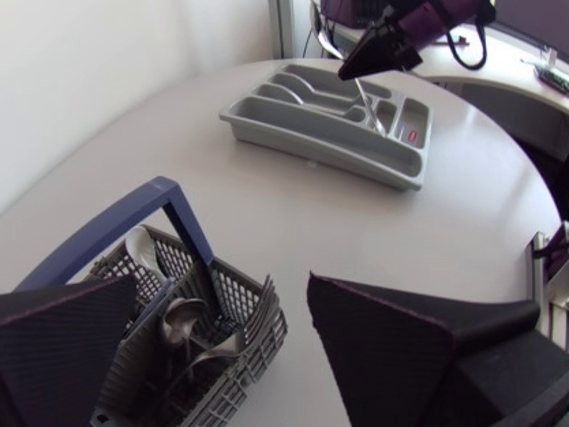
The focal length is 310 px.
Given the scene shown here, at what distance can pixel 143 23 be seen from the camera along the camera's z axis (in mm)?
618

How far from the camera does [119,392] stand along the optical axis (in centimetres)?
19.5

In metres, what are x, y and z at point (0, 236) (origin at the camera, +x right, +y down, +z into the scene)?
(-0.511, 0.050, 0.388)

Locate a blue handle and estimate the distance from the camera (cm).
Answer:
(111, 232), 13.8 cm

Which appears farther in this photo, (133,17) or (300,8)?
(300,8)

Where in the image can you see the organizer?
(315, 135)

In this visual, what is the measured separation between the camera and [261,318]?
212mm

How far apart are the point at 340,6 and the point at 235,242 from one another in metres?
1.17

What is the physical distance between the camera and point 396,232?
407 millimetres

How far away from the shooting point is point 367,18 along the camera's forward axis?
3.594ft

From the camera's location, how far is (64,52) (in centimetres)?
46.1

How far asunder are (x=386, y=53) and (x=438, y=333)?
12.42 inches

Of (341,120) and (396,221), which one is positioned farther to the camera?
(341,120)

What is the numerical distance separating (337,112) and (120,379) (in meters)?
0.55

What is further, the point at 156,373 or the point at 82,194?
the point at 82,194

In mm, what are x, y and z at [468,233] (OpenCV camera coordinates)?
(278, 32, 403)

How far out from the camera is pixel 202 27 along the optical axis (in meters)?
0.81

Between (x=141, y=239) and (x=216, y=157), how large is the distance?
29.4 centimetres

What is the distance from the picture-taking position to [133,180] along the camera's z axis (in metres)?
0.48
